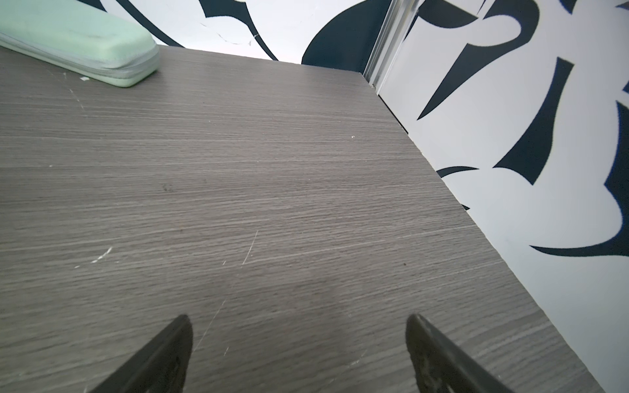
In this picture, how far from the camera is the surface at x=298, y=106, in cm? Answer: 30.5 centimeters
Where along the depth axis is the surface at x=191, y=184, counting from the camera, in cm? Answer: 18.3 centimeters
What's the camera's distance to the surface at x=69, y=36, in cm? Answer: 21.0 centimeters
I'm trying to figure out if the surface at x=402, y=255 or the surface at x=226, y=262 is closer to the camera. Which? Answer: The surface at x=226, y=262
Estimate the camera's range to the surface at x=447, y=58. [cm] Answer: 32.2 centimeters
Could you estimate how far the surface at x=472, y=330 is from the camera, in cm? Answer: 16.4 centimeters
Length of the straight line joining the surface at x=402, y=255 and the surface at x=298, y=106, in cm? Answer: 22.1 centimeters
